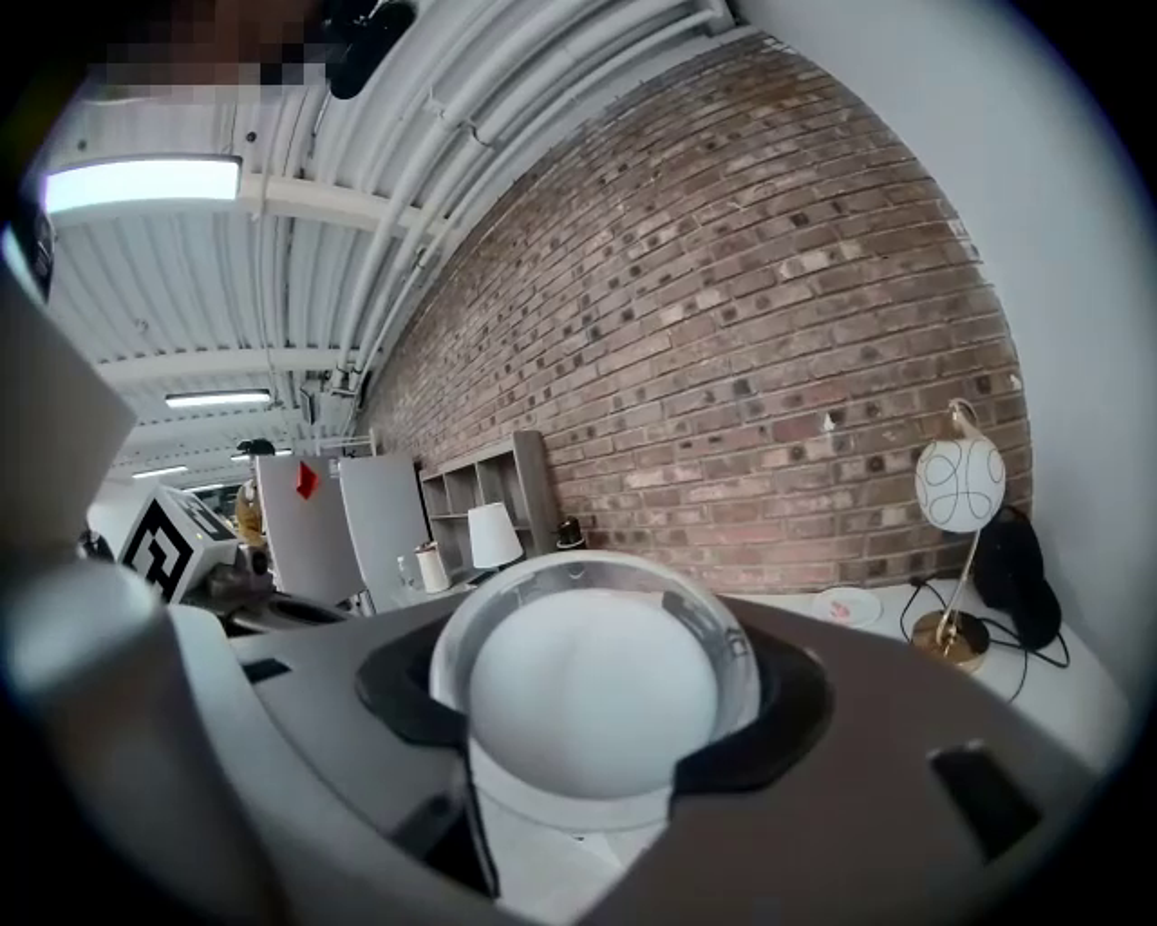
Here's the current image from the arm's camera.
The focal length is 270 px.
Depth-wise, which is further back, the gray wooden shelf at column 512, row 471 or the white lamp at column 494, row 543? the gray wooden shelf
